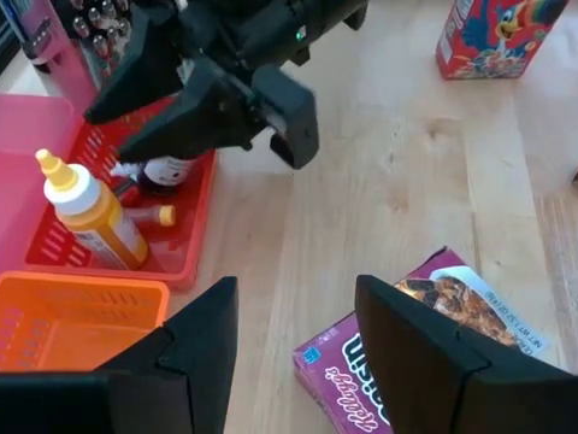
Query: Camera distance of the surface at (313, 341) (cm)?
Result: 21.8 cm.
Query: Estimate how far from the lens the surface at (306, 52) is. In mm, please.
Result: 267 mm.
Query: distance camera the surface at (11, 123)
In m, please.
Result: 0.317 m.
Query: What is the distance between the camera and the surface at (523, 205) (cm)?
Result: 31.1 cm.
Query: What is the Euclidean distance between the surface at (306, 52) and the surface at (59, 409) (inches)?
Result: 10.6 in.
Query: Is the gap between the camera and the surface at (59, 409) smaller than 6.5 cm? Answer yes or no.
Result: Yes.
